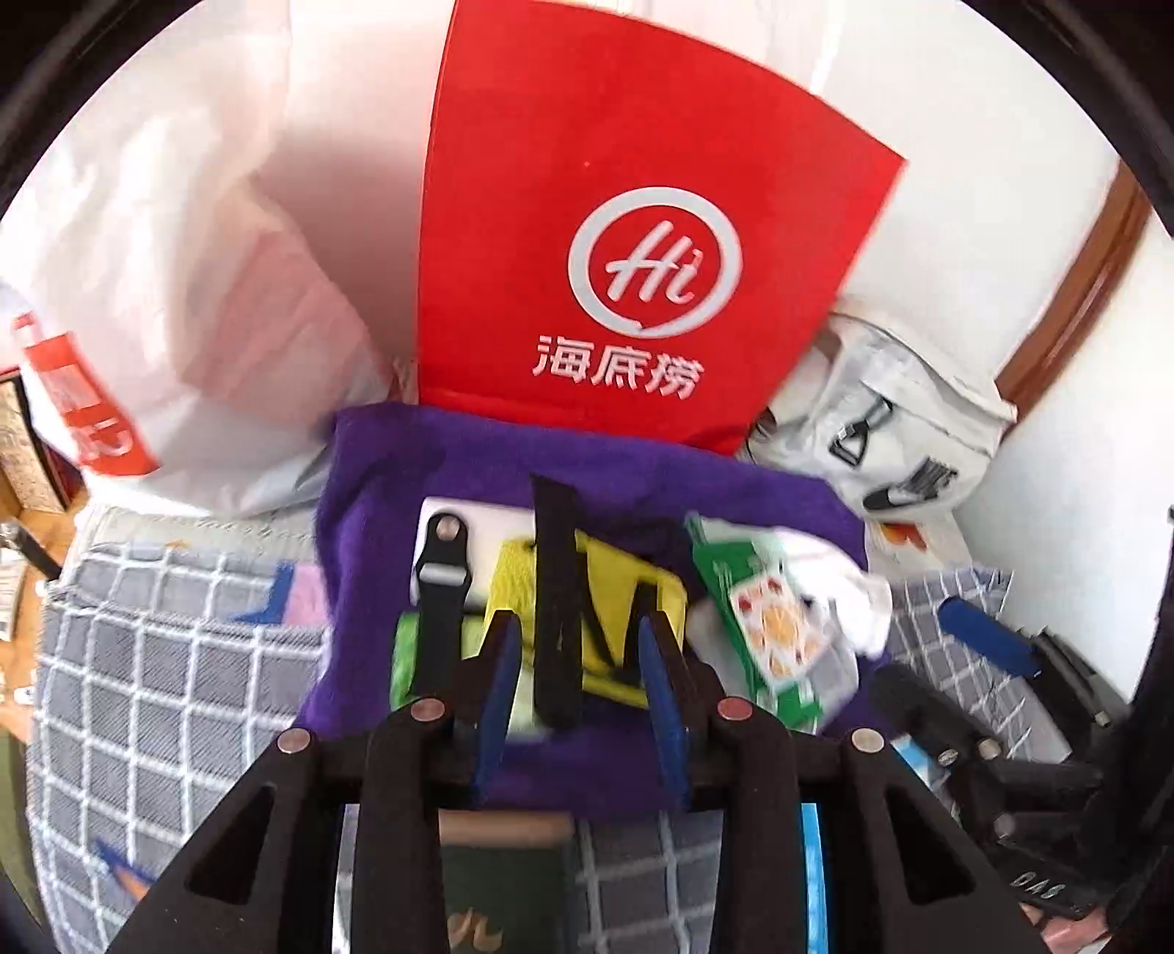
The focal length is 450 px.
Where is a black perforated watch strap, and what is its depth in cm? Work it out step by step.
Pixel: (553, 586)
Edges: (535, 602), (581, 602)
Span in the image = 581 − 535 = 46 px
Real span ≈ 1.9 cm
Distance from the camera = focal length × real span / span in the image = 450 × 1.9 / 46 = 18.6 cm
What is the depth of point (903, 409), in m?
0.284
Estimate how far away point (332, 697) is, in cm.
16.0
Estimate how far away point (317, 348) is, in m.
0.183
